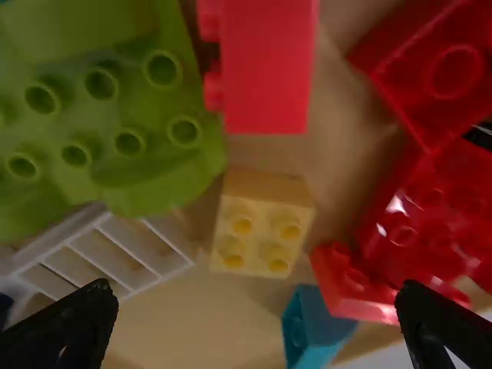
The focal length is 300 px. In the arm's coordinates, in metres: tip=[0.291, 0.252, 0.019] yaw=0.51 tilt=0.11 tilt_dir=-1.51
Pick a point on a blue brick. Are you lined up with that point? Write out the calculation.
Blue brick: pixel (310, 335)
Where the gripper would land: (256, 256)
Offset right in the image ≈ 0.025 m
Offset up in the image ≈ -0.047 m
Image right, in the arm's axes = (cos(yaw), sin(yaw)) = (cos(0.51), sin(0.51)) = (0.873, 0.488)
Image up, in the arm's axes = (-sin(yaw), cos(yaw)) = (-0.488, 0.873)
Move = offset right · image right + offset up · image up = 0.025 · (0.873, 0.488) + (-0.047) · (-0.488, 0.873) = (0.045, -0.029) m
Goal = tip + move = (0.291, 0.252) + (0.045, -0.029) = (0.336, 0.223) m
Length of the move = √(0.045² + (-0.029)²) = 0.054 m
Lined up (within 0.02 m)? 0.054 ≥ 0.02, so no
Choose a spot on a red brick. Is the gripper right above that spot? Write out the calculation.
Red brick: pixel (266, 69)
Where the gripper would land: (256, 256)
Offset right in the image ≈ 0.003 m
Offset up in the image ≈ 0.067 m
Image right, in the arm's axes = (cos(yaw), sin(yaw)) = (cos(0.51), sin(0.51)) = (0.873, 0.488)
Image up, in the arm's axes = (-sin(yaw), cos(yaw)) = (-0.488, 0.873)
Move = offset right · image right + offset up · image up = 0.003 · (0.873, 0.488) + 0.067 · (-0.488, 0.873) = (-0.030, 0.060) m
Goal = tip + move = (0.291, 0.252) + (-0.030, 0.060) = (0.261, 0.312) m
Length of the move = √((-0.030)² + 0.060²) = 0.067 m
Lined up (within 0.02 m)? 0.067 ≥ 0.02, so no
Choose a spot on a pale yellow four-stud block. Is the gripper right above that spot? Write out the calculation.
Pale yellow four-stud block: pixel (263, 222)
Where the gripper would land: (256, 256)
Offset right in the image ≈ 0.002 m
Offset up in the image ≈ 0.015 m
Image right, in the arm's axes = (cos(yaw), sin(yaw)) = (cos(0.51), sin(0.51)) = (0.873, 0.488)
Image up, in the arm's axes = (-sin(yaw), cos(yaw)) = (-0.488, 0.873)
Move = offset right · image right + offset up · image up = 0.002 · (0.873, 0.488) + 0.015 · (-0.488, 0.873) = (-0.006, 0.014) m
Goal = tip + move = (0.291, 0.252) + (-0.006, 0.014) = (0.285, 0.266) m
Length of the move = √((-0.006)² + 0.014²) = 0.015 m
Lined up (within 0.02 m)? 0.015 < 0.02, so yes
